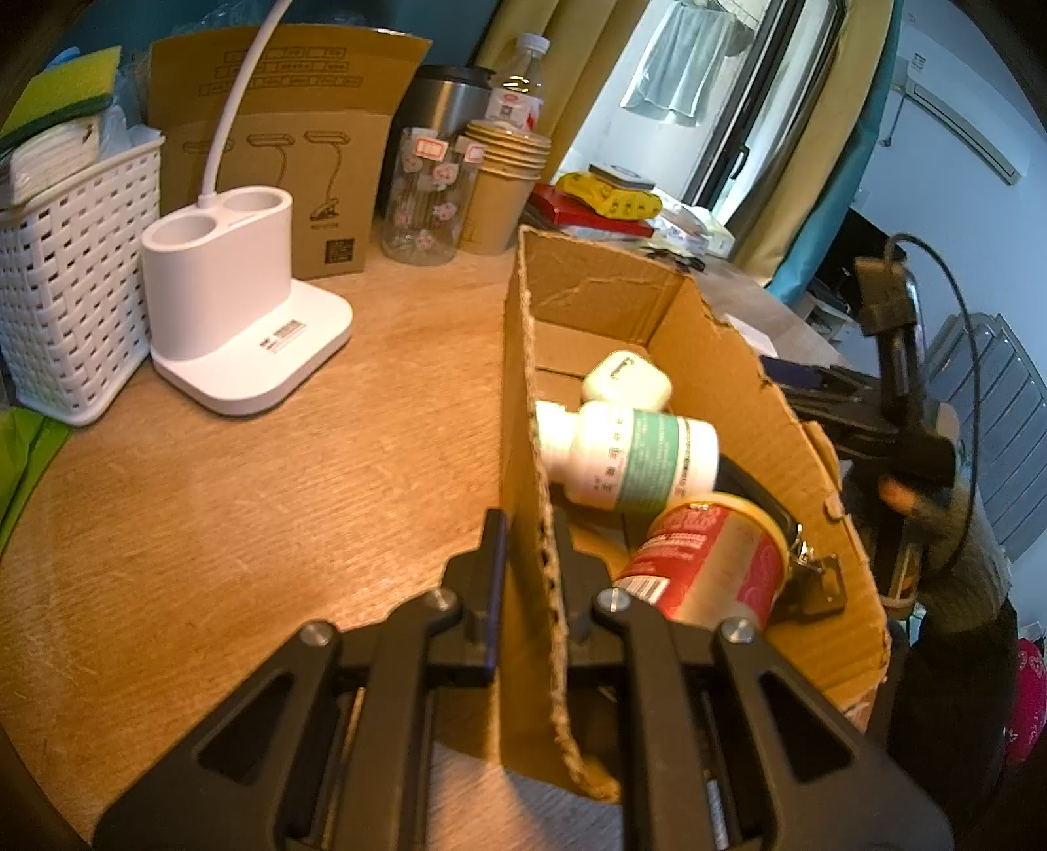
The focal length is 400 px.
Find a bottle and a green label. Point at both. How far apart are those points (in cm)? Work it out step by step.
Bottle: pixel (612, 456), depth ≈ 13.9 cm
Green label: pixel (656, 433), depth ≈ 14.2 cm
Gap in the image plane ≈ 1.9 cm
Depth gap = 14.2 − 13.9 = 0.3 cm
Total distance = √(gap in the image plane² + depth gap²) = √(1.9² + 0.3²) = 1.9 cm
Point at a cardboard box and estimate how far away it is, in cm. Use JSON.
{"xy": [311, 128], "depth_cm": 16.1}
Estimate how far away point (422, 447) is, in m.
0.172
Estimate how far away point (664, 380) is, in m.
0.218
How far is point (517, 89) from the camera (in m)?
0.291
